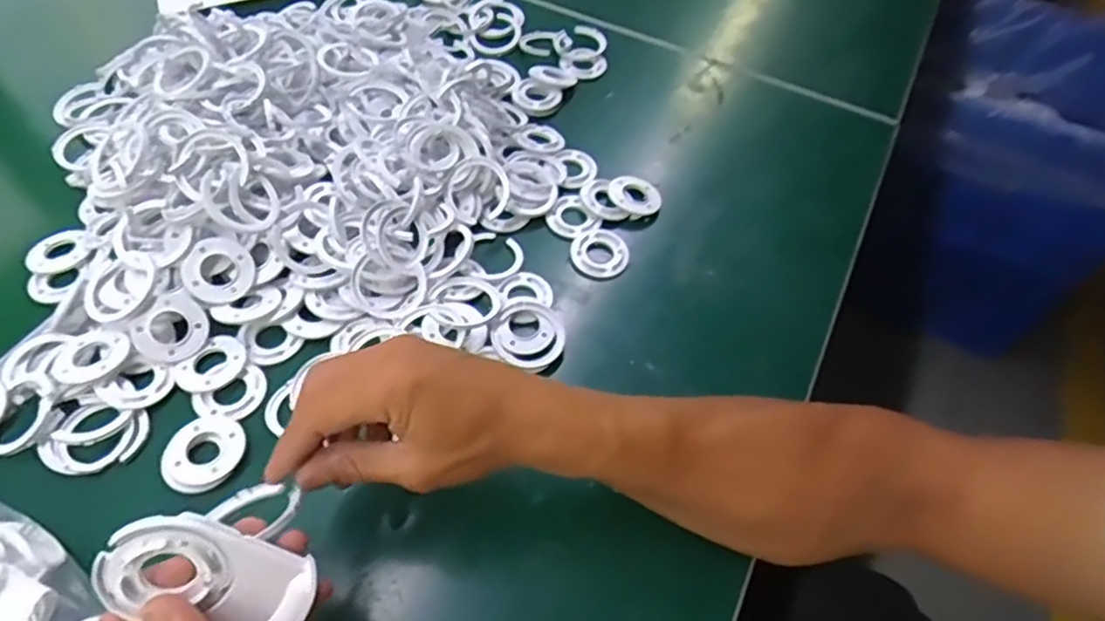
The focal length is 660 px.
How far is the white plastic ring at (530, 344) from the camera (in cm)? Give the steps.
Opposite edges: (489, 336), (565, 336)
Physical size: about 5.3 cm
Apparent size = 565 - 489 = 76 px
Depth = focal length * physical size / apparent size = 660 * 5.3 / 76 = 46.0 cm
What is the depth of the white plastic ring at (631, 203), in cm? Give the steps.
Opposite edges: (608, 196), (661, 196)
Physical size: about 4.3 cm
Apparent size = 661 - 608 = 53 px
Depth = focal length * physical size / apparent size = 660 * 4.3 / 53 = 53.5 cm
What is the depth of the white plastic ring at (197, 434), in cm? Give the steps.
Opposite edges: (162, 454), (244, 454)
Physical size: about 4.9 cm
Apparent size = 244 - 162 = 82 px
Depth = focal length * physical size / apparent size = 660 * 4.9 / 82 = 39.4 cm
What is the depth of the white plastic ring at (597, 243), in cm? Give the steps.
Opposite edges: (569, 253), (629, 253)
Physical size: about 4.6 cm
Apparent size = 629 - 569 = 60 px
Depth = focal length * physical size / apparent size = 660 * 4.6 / 60 = 50.6 cm
